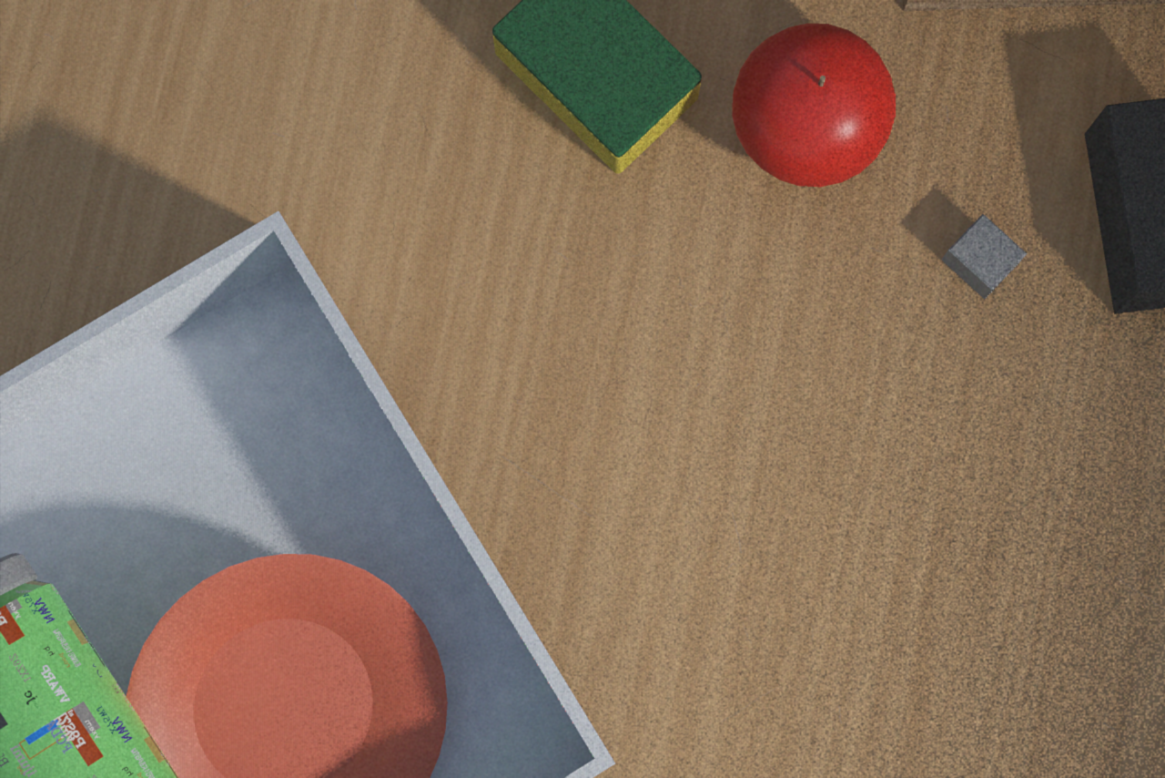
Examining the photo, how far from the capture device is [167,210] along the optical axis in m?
1.193

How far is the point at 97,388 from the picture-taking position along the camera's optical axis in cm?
117.6

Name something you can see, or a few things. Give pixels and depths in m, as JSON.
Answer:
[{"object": "sponge", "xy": [599, 71], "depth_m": 1.164}]

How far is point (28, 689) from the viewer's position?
1.019 meters

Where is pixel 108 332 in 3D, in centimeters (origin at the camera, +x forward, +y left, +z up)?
(111.4, 22.1, 2.7)

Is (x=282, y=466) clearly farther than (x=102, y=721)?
Yes

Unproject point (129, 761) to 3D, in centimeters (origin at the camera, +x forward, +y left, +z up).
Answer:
(103.2, 19.6, -16.1)

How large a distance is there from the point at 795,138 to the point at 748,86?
0.036 m

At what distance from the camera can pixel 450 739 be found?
1.148m

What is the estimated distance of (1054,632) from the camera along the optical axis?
3.801 ft

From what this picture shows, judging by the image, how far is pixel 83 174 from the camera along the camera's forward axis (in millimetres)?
1196

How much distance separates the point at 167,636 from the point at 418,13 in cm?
34.2

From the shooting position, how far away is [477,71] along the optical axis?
1.204m

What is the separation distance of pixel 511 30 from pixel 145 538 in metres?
0.306

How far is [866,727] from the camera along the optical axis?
1152 mm

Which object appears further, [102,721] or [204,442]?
[204,442]

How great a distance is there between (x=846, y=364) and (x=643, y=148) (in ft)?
0.485
